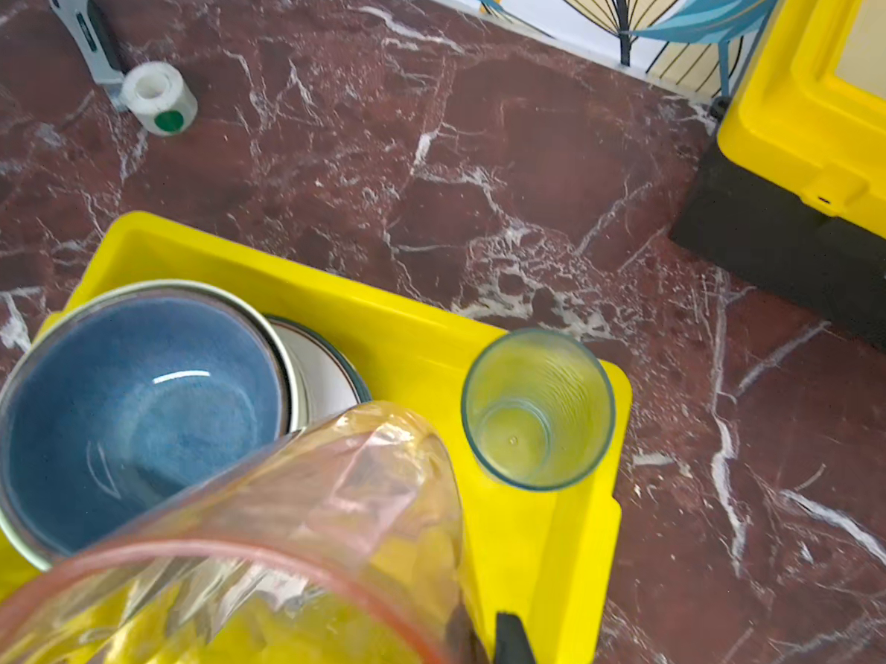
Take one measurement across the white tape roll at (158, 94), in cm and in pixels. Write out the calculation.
Physical size ≈ 5.2 cm
Edge pixels: (137, 117), (183, 78)
Size in the image = sqrt((183 - 137)^2 + (117 - 78)^2) = 60 px
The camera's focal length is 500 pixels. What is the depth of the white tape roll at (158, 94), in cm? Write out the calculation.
Distance from the camera = focal length * physical size / size in the image = 500 * 5.2 / 60 = 43.3 cm
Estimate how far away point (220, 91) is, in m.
0.492
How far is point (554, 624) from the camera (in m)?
0.308
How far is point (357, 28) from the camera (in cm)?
51.9
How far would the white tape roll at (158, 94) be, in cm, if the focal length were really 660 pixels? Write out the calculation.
Distance from the camera = focal length * physical size / size in the image = 660 * 5.2 / 60 = 57.2 cm
